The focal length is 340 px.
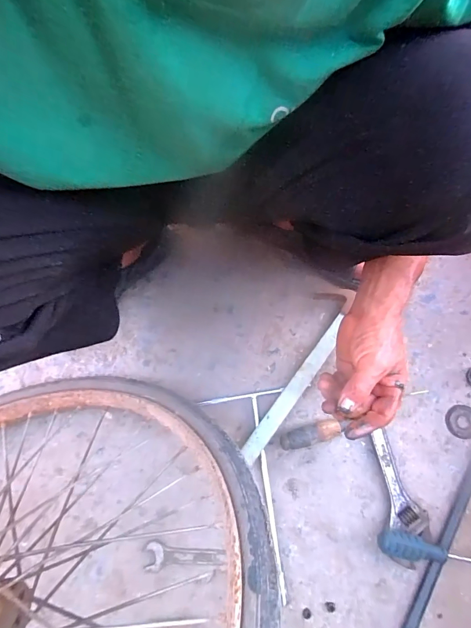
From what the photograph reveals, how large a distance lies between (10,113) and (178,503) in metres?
0.505

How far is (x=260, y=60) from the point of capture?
0.706ft

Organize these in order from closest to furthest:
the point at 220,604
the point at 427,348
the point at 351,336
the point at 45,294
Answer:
the point at 45,294 → the point at 351,336 → the point at 220,604 → the point at 427,348

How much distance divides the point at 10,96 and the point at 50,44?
3.9 centimetres

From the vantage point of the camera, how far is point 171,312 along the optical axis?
605mm

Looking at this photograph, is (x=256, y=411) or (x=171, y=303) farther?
(x=171, y=303)

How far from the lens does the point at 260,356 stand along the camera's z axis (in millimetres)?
559

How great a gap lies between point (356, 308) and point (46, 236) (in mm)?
315

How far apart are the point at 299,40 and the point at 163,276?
45.6cm

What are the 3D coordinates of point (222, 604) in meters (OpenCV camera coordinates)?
(-0.017, 0.403, 0.454)

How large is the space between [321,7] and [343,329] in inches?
11.41

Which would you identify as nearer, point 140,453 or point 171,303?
point 140,453

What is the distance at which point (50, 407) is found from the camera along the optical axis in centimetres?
52.7

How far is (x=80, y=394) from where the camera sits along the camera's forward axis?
0.527m

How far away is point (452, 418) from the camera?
0.505m

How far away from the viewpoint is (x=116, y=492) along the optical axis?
507mm

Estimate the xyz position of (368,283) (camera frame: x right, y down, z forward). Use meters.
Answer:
(0.157, -0.034, 0.388)

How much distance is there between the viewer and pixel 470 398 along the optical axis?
0.511m

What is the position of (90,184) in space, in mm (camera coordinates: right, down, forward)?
(-119, -106, 293)

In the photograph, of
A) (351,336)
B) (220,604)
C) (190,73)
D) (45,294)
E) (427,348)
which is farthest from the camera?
(427,348)

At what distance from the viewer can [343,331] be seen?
1.297 feet

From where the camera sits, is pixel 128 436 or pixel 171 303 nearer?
pixel 128 436

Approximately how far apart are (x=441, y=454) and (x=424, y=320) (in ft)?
0.717
